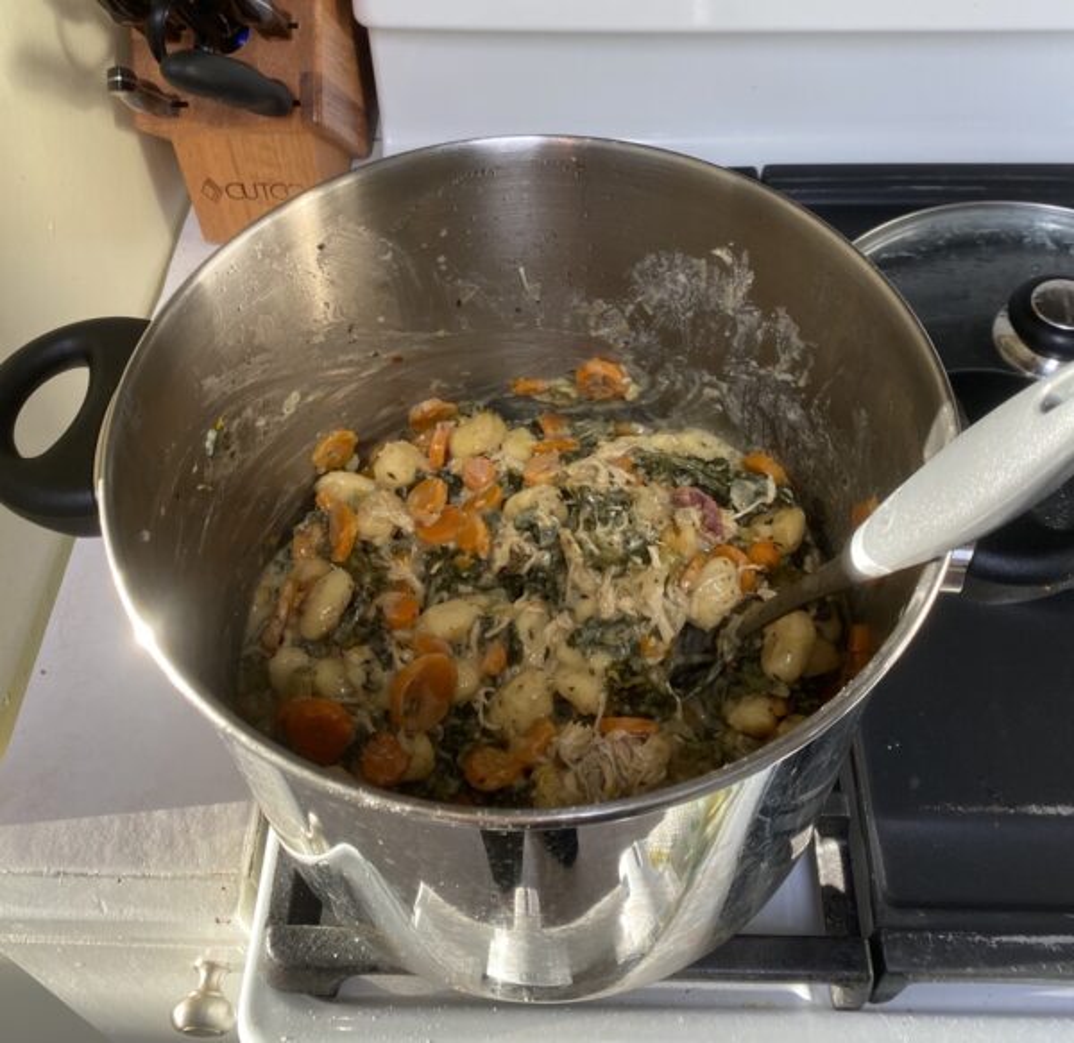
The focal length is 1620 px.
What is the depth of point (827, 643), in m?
0.60
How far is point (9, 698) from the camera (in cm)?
63.6
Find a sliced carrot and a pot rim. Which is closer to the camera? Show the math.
Sliced carrot: pixel (423, 693), depth: about 59.7 cm
Pot rim: pixel (532, 814), depth: about 42.5 cm
Depths: 42.5 < 59.7
Answer: pot rim
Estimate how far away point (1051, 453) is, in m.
0.42
